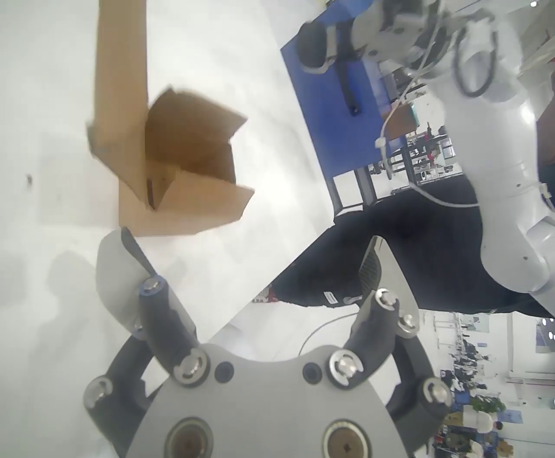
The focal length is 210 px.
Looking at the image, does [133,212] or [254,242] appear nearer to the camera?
[133,212]

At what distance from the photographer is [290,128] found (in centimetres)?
46.3

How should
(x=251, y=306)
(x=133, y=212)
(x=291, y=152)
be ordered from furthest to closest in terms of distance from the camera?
(x=251, y=306)
(x=291, y=152)
(x=133, y=212)

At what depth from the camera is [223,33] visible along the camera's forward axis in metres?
0.352

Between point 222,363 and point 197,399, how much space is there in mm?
11

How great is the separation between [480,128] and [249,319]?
3.852 feet

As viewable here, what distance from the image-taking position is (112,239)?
0.284ft

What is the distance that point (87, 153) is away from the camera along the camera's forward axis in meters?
0.183

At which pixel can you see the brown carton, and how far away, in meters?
(187, 211), 0.156 meters

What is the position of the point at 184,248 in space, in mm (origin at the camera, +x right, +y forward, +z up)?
(-97, 236, -22)

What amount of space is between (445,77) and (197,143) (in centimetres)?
31.0

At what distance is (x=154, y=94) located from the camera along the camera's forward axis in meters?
0.241

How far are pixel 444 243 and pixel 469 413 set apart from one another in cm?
694.0

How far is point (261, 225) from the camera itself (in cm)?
33.6

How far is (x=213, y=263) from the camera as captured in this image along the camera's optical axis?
10.22 inches

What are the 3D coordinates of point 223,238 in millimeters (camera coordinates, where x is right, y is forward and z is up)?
(-62, 277, -13)

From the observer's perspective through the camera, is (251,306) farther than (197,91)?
Yes

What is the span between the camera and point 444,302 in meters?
0.529
